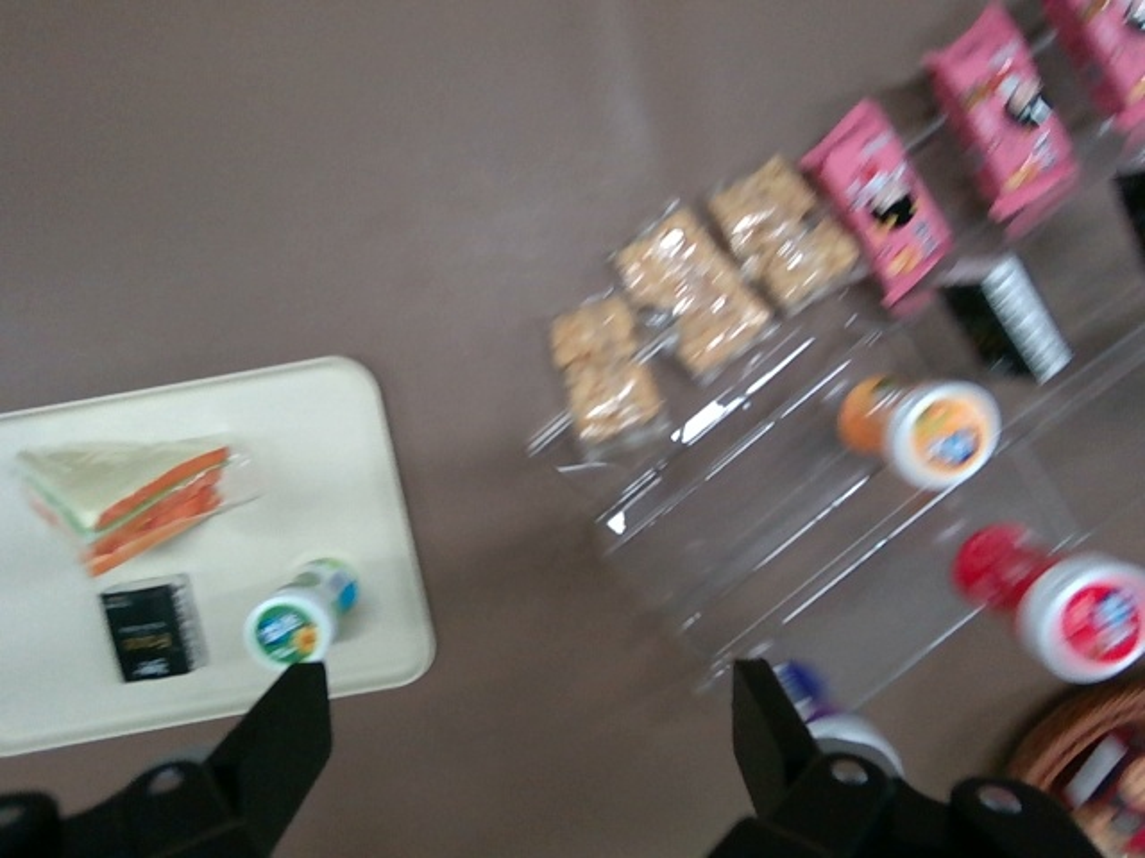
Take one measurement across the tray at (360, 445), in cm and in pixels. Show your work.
Actual size ~ 27.1 cm
Edge pixels: (163, 387), (221, 718)
Size in pixels = sqrt((221 - 163)**2 + (718 - 387)**2) = 336 px
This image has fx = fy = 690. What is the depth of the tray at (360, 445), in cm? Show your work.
Distance from the camera = focal length * actual size / size in pixels = 690 * 27.1 / 336 = 55.7 cm
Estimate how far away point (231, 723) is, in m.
0.559
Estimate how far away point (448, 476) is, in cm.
53.9
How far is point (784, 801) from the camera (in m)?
0.091
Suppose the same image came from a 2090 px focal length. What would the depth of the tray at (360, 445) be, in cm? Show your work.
Distance from the camera = focal length * actual size / size in pixels = 2090 * 27.1 / 336 = 168.6 cm
